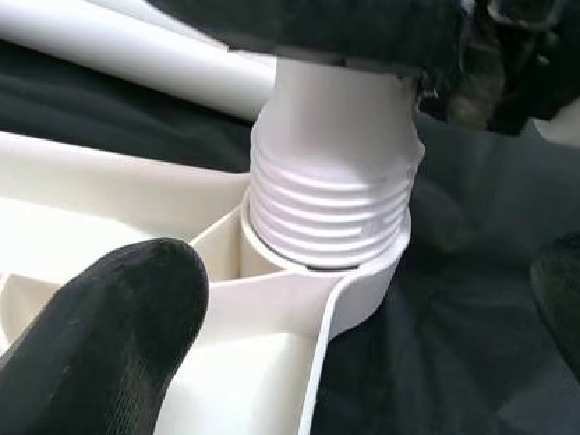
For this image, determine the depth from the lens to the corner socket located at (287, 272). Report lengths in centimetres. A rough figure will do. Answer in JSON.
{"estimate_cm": 16}
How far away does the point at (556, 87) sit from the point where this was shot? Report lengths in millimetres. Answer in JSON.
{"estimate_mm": 105}
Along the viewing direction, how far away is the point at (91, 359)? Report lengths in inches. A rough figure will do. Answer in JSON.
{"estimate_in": 3}
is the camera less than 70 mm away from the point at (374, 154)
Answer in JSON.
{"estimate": false}
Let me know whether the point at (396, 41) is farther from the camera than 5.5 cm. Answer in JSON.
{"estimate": true}
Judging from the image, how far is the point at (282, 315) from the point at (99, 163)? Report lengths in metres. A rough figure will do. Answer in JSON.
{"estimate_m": 0.09}
